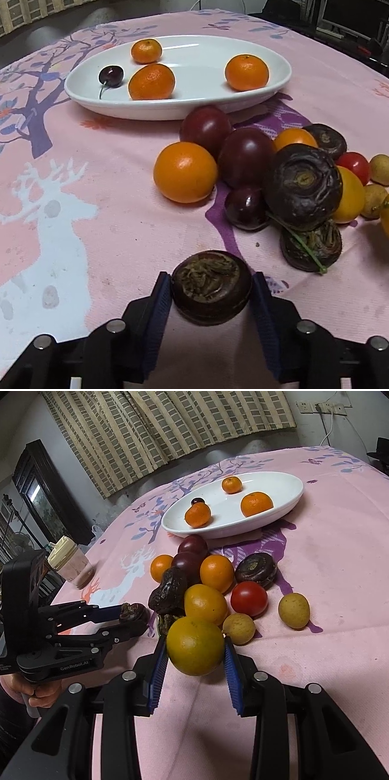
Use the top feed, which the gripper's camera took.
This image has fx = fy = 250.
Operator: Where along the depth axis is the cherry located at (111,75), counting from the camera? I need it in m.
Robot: 0.230
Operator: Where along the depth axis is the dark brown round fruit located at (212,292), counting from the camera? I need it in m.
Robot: 0.105
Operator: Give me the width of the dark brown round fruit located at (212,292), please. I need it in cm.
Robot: 3.5
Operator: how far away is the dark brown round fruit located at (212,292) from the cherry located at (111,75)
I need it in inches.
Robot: 10.0
